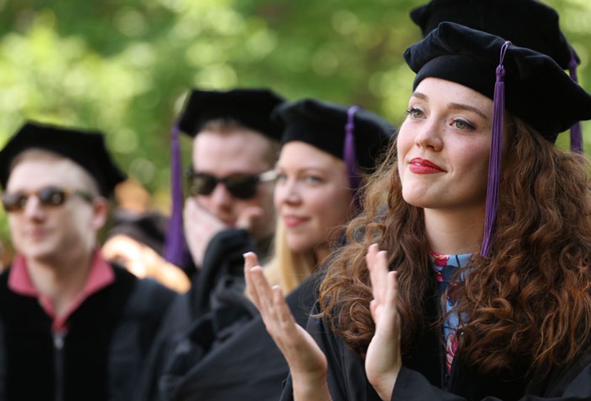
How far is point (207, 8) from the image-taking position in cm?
1780

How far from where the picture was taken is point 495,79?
5891 mm

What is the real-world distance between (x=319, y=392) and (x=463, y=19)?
135 cm

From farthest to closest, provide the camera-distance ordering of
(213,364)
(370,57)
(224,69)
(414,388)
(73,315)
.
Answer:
(370,57)
(224,69)
(73,315)
(213,364)
(414,388)

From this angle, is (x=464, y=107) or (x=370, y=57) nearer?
(x=464, y=107)

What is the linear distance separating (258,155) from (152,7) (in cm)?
890

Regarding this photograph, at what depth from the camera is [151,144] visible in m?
19.6

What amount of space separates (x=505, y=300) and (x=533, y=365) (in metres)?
0.22

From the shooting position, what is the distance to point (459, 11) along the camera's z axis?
6371mm

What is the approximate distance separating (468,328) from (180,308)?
532 centimetres

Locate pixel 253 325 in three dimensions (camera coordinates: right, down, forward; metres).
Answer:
(-0.19, 0.56, 8.68)

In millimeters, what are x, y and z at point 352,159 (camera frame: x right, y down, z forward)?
(267, -193, 9023)

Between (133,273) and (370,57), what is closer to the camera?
(133,273)

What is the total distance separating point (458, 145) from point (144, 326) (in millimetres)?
5439

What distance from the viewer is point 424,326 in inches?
237

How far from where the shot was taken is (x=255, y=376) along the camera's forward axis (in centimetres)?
852

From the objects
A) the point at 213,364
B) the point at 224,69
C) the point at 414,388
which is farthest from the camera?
the point at 224,69

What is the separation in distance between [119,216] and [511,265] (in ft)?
34.7

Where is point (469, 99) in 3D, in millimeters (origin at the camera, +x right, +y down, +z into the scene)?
(529, -307, 5895)

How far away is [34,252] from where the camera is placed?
10.8m

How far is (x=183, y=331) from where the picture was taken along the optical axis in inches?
407

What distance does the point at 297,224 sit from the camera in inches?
355

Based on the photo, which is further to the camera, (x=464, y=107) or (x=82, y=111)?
(x=82, y=111)
